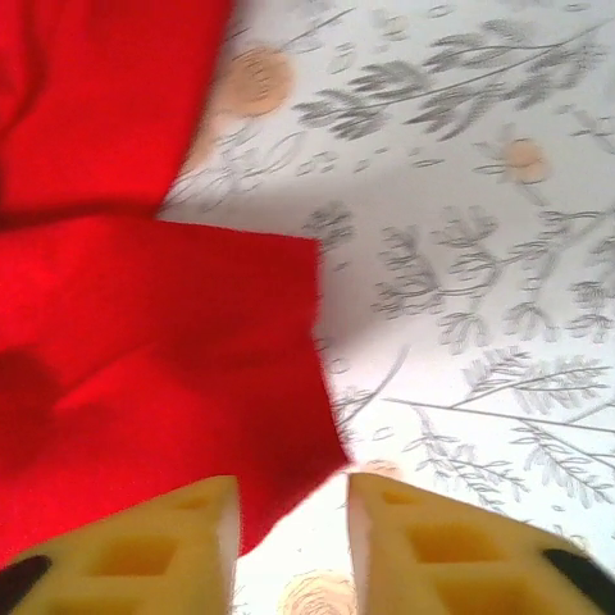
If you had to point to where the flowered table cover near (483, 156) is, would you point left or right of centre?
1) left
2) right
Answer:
2)
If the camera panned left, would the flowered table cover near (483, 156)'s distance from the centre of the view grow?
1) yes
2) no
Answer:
1)
